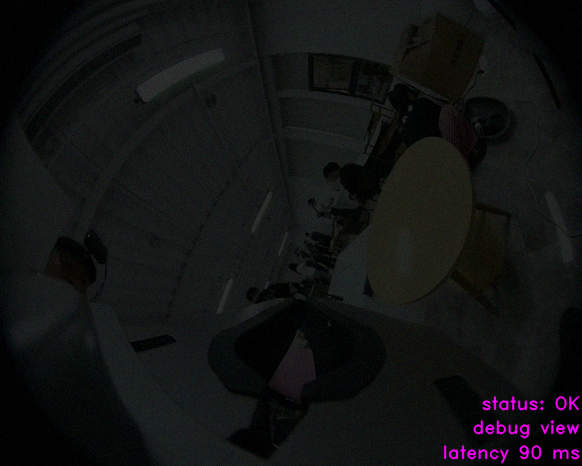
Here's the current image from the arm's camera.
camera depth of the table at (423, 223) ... 0.29 metres
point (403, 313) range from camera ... 0.47 metres
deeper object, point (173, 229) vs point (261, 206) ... point (261, 206)
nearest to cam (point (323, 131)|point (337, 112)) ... point (337, 112)
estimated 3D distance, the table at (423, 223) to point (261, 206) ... 3.11 metres
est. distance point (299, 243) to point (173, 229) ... 3.64 metres
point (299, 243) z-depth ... 4.63 metres
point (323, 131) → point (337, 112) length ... 0.56 metres
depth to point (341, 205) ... 3.81 metres
